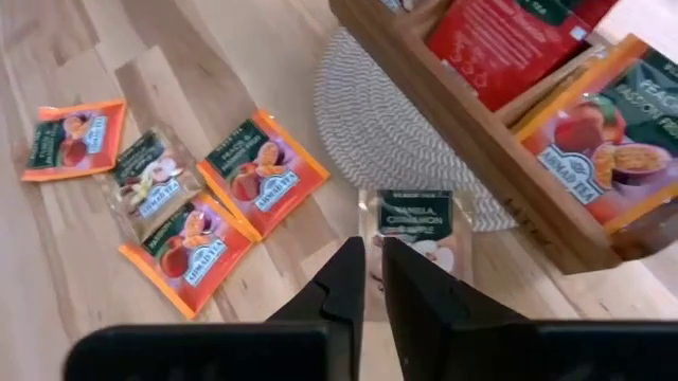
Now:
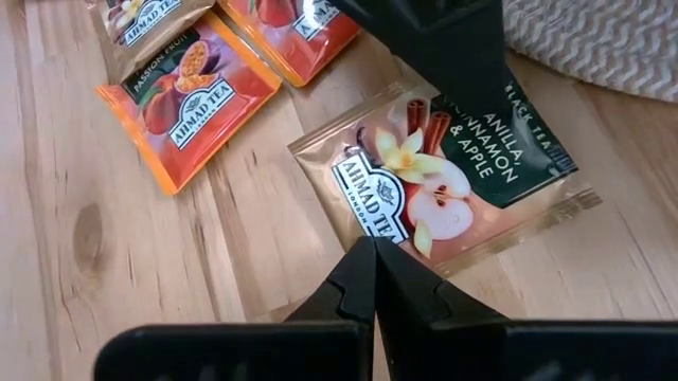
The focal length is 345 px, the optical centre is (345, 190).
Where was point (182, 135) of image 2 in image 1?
[194, 277]
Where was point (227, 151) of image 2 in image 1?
[226, 284]
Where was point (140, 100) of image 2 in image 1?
[155, 254]
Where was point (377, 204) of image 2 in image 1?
hidden
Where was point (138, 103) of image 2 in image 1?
[154, 256]
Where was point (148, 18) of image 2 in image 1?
[157, 198]
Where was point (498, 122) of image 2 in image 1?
moved
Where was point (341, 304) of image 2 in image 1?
on the gripper
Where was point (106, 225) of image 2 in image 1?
hidden
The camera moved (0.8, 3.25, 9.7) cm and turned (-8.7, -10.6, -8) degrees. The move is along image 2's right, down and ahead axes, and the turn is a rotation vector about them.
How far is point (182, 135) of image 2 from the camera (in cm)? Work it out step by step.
Match in image 1: (194, 277)
Lens distortion: small
Corrected for the turn = (194, 277) rotated by (8.7, 10.6, 8) degrees = (261, 204)
Disparity in x = 261 − 182 = 79 px
Pixels from centre = 261 − 345 = -84 px
Depth = (focal length × move right − pixels from centre × move ahead) / disparity = (345 × 0.8 − (-84) × 9.7) / 79 = (276 − (-814.8)) / 79 = 1090.8 / 79 = 13.8 cm
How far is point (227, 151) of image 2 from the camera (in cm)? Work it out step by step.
Match in image 1: (226, 284)
Lens distortion: small
Corrected for the turn = (226, 284) rotated by (8.7, 10.6, 8) degrees = (288, 215)
Disparity in y = 215 − 151 = 64 px
Pixels from centre = 215 − 190 = 25 px
Depth = (focal length × move down − pixels from centre × move ahead) / disparity = (345 × 3.25 − 25 × 9.7) / 64 = (1121.25 − 242.5) / 64 = 878.75 / 64 = 13.7 cm
